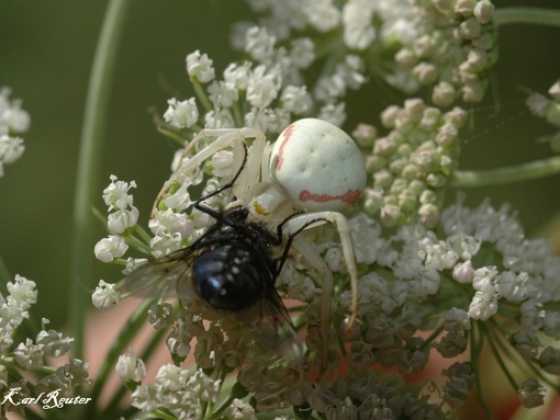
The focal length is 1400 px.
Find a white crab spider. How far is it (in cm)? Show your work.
Position in the image: (291, 186)
Opposite edges: (203, 129), (357, 285)
Size in pixels = sqrt((357 - 203)^2 + (285 - 129)^2) = 219 px
Physical size: about 1.5 cm
Distance = focal length * physical size / size in pixels = 1400 * 1.5 / 219 = 9.6 cm
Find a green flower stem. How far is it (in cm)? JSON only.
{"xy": [511, 173], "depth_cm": 10.8}
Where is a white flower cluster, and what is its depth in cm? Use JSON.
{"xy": [459, 293], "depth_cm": 9.8}
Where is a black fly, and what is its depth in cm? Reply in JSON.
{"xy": [225, 268], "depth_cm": 8.8}
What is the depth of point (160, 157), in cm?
14.2
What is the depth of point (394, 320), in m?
0.10
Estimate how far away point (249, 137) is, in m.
0.10
